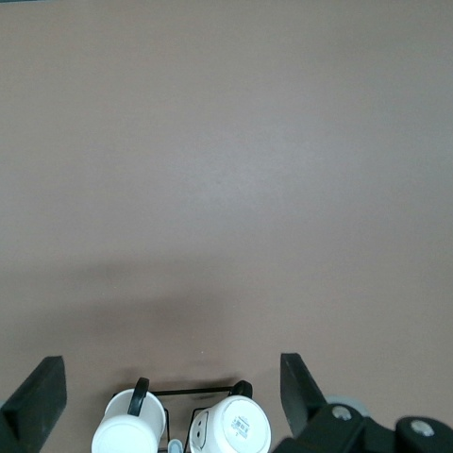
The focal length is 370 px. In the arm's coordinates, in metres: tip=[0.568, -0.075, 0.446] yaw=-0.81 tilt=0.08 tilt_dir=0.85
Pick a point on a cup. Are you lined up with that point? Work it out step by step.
Cup: at (131, 428)
Spot straight below the gripper: (190, 254)
Gap right in the image ≈ -0.079 m
Gap up in the image ≈ -0.218 m
Image right, in the arm's axes = (cos(yaw), sin(yaw)) = (cos(-0.81), sin(-0.81)) = (0.689, -0.724)
Image up, in the arm's axes = (-sin(yaw), cos(yaw)) = (0.724, 0.689)
Move = gap right · image right + gap up · image up = -0.079 · (0.689, -0.724) + (-0.218) · (0.724, 0.689) = (-0.212, -0.093) m
Target = tip + move = (0.568, -0.075) + (-0.212, -0.093) = (0.356, -0.168) m
Distance to move = √((-0.212)² + (-0.093)²) = 0.232 m
Lined up (within 0.02 m)? 0.232 ≥ 0.02, so no
